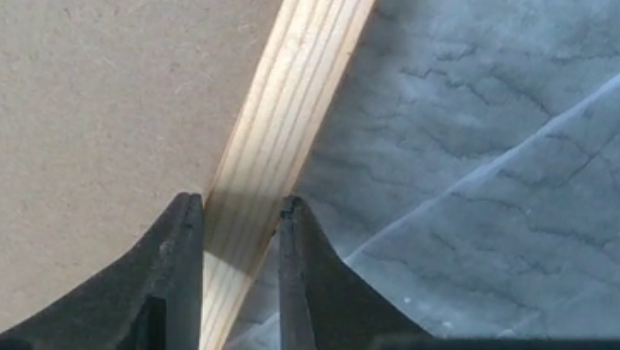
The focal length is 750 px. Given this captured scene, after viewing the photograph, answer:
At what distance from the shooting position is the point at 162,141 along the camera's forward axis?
0.508 feet

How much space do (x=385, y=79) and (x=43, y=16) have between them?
0.07 m

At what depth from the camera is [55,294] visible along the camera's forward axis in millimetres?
178

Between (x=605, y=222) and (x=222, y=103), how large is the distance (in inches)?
3.14

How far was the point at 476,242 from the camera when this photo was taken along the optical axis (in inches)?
6.30

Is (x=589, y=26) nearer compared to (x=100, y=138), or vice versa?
(x=589, y=26)

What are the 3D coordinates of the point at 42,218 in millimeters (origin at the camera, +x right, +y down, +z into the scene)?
(-62, 10, 170)

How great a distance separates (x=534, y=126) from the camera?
147 millimetres

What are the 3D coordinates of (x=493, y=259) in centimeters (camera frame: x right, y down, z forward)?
(3.8, 1.8, 16.1)

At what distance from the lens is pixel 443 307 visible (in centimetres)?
16.8

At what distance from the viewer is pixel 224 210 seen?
5.84 inches

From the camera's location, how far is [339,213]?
164 millimetres

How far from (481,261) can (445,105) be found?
3.6 centimetres

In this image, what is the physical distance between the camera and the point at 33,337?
77mm

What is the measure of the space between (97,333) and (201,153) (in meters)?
0.08

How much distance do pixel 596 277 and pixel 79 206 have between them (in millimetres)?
112

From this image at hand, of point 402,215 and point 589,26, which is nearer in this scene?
point 589,26

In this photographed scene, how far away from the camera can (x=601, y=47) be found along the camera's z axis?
138mm

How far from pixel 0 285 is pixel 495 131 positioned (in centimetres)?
12.2

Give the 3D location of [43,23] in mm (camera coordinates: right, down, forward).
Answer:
(-55, -31, 150)
